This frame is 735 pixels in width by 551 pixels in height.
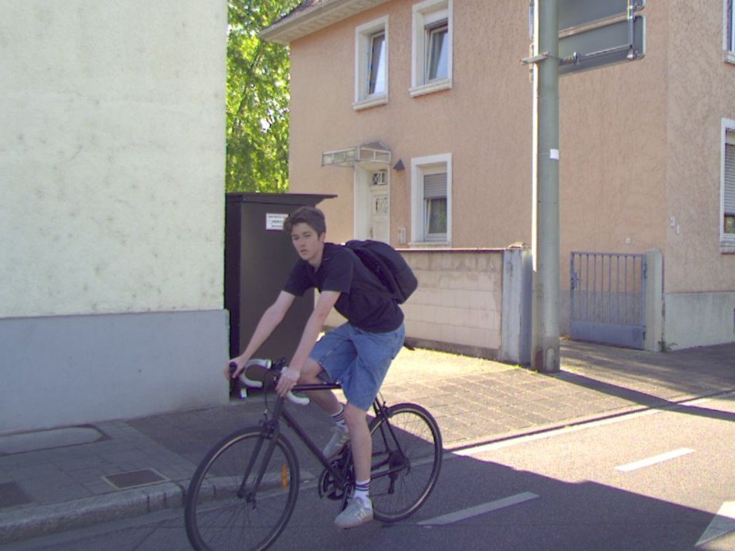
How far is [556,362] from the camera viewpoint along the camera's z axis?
948cm

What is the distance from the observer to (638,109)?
40.0ft

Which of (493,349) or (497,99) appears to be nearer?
(493,349)

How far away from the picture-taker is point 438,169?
1651cm

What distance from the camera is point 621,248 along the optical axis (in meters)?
12.5

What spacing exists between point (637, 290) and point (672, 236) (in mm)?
1015

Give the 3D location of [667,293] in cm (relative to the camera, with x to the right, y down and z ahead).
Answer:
(477, 28, 1179)

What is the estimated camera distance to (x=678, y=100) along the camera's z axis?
11898 millimetres

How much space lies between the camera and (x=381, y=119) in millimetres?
17755

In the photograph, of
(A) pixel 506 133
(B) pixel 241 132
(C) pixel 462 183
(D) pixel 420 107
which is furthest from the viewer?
(B) pixel 241 132

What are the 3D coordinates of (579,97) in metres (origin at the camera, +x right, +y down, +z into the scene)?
(3.77, -3.03, 13.18)

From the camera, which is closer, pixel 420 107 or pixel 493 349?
pixel 493 349

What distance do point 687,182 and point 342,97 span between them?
9497mm

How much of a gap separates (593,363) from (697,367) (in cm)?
152

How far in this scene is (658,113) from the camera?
39.1ft

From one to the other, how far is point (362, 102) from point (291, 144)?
3.48 meters

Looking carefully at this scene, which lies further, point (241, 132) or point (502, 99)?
point (241, 132)

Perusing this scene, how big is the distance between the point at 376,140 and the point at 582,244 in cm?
629

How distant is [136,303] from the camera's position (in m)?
6.86

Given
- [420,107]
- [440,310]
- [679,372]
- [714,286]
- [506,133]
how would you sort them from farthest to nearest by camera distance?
[420,107] → [506,133] → [714,286] → [440,310] → [679,372]

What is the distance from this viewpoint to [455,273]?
426 inches

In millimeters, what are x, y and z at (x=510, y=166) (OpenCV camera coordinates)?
(2792, -2027, 14514)

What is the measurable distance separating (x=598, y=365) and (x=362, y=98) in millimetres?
10260
